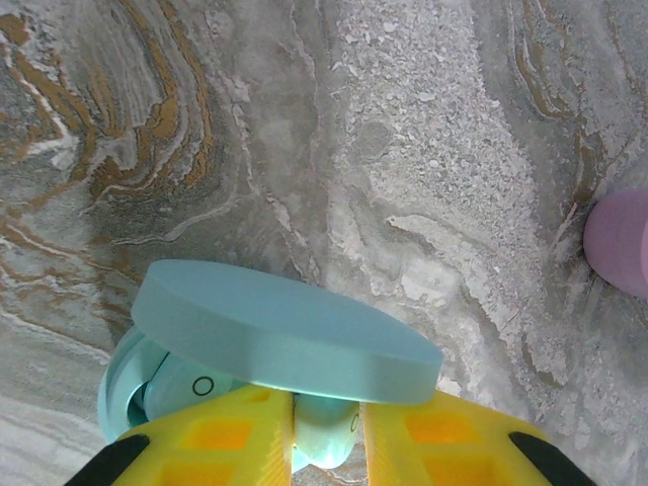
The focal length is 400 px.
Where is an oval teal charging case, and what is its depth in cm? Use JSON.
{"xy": [219, 328], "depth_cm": 6.2}
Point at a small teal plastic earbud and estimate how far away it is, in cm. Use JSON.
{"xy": [327, 422], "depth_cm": 7.9}
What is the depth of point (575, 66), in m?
0.148
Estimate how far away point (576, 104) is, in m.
0.152
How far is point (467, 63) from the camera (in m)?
0.127
